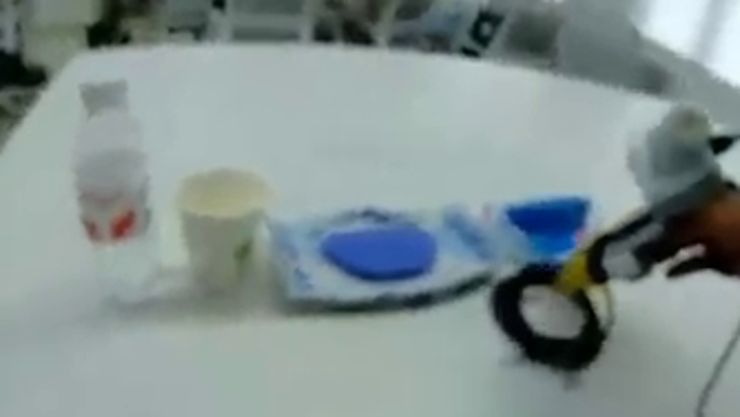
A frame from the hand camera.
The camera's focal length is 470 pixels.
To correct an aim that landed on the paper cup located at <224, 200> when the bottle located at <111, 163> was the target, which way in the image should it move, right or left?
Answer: left
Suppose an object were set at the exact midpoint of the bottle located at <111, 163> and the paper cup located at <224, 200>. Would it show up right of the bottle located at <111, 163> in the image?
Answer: yes
